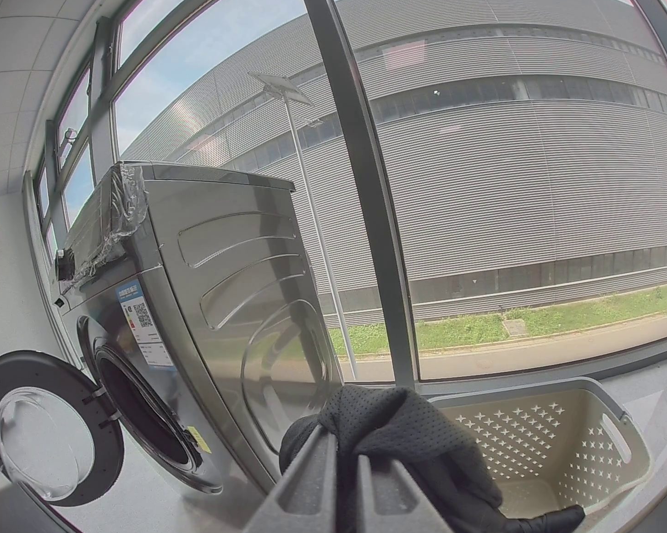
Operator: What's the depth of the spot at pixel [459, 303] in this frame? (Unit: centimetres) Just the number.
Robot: 74.9
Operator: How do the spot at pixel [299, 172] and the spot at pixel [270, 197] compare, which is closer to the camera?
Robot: spot at pixel [270, 197]
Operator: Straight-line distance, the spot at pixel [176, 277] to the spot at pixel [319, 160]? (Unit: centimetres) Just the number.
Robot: 64.3
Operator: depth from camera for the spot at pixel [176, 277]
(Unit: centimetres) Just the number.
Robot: 24.4
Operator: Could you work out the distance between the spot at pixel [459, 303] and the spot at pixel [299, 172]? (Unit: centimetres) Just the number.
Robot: 70.7
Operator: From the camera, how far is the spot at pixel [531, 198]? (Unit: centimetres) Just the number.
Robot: 59.7
